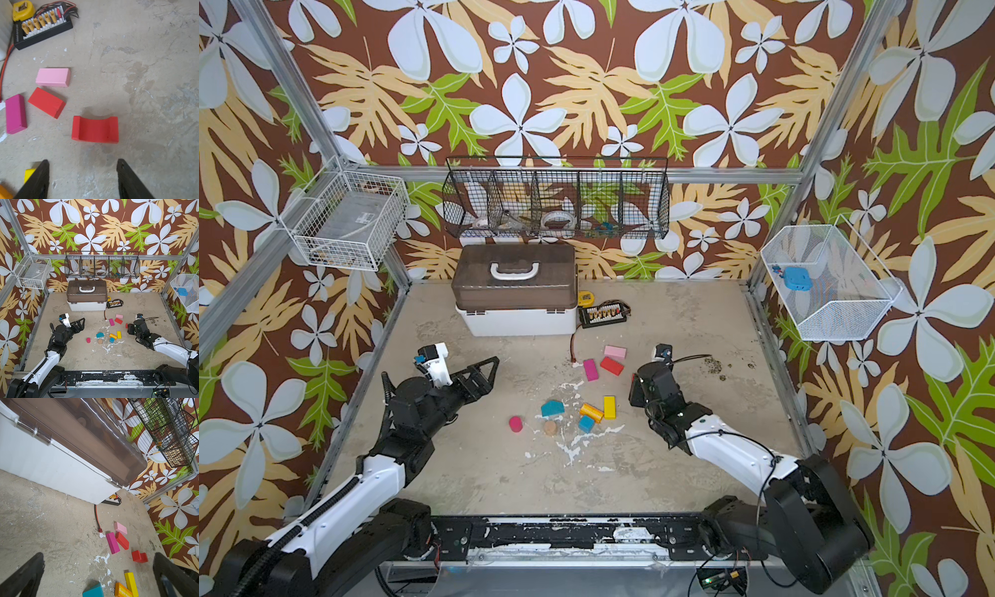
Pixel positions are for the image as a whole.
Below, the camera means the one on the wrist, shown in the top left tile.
Q: Tell me if the yellow tape measure at <23, 9> is further right than the fingers.
1: No
2: Yes
A: 1: No
Q: Tell me if the red arch at <95, 129> is further right than the fingers.
1: Yes
2: No
A: 1: Yes
Q: To point my fingers straight at the yellow tape measure at <23, 9>, up or down in my image?
1: down
2: up
A: 2: up
